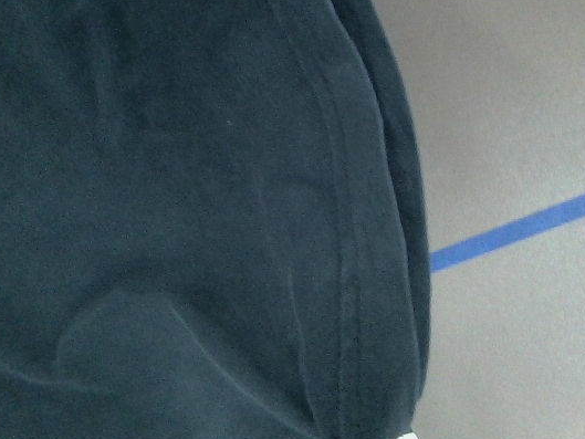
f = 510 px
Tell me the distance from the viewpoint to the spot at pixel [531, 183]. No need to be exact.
21 cm
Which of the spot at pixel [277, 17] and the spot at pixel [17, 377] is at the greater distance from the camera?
The spot at pixel [17, 377]
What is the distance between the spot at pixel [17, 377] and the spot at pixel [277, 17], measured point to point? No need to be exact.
20 cm
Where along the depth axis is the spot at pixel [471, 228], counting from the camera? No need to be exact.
22 cm
